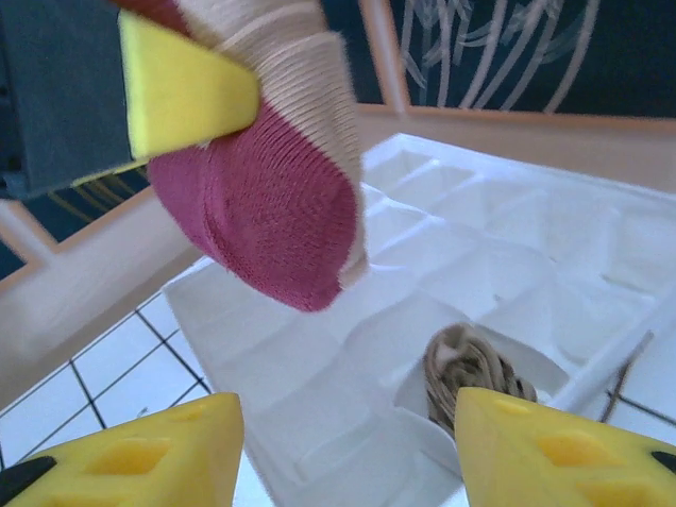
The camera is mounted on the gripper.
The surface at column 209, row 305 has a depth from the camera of 41.9 centimetres.
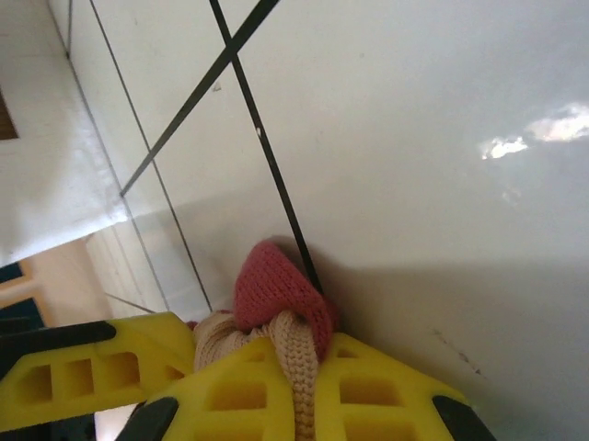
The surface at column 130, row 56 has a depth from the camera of 15.5 centimetres.
